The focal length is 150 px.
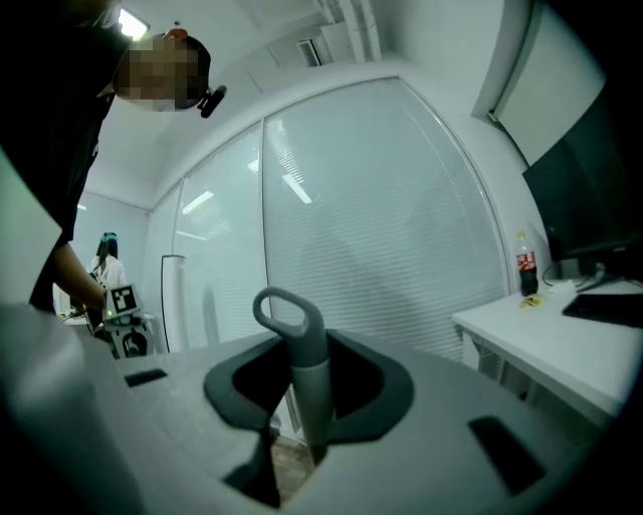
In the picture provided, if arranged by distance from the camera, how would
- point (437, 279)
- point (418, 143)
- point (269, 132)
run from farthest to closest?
point (269, 132), point (418, 143), point (437, 279)

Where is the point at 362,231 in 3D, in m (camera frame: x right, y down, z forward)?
(0.191, -0.109, 0.639)

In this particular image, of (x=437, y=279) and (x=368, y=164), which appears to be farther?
(x=368, y=164)

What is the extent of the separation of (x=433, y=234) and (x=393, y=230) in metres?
0.173

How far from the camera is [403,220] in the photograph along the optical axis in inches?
23.11

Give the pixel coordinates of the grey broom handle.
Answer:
(304,374)

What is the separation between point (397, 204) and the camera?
1.968ft

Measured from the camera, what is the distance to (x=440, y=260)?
522mm

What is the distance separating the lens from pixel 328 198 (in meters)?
0.705

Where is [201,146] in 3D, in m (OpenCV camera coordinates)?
(-1.294, -1.229, 1.212)

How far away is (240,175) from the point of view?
0.923 m

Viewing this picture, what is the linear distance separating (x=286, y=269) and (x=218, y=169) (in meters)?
1.084

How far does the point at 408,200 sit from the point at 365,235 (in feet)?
0.826

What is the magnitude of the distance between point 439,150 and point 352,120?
1.705ft

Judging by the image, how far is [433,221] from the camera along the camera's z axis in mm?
543

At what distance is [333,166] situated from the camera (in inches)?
28.17

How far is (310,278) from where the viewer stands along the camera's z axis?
68.8 centimetres

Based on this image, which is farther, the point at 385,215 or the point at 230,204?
the point at 230,204
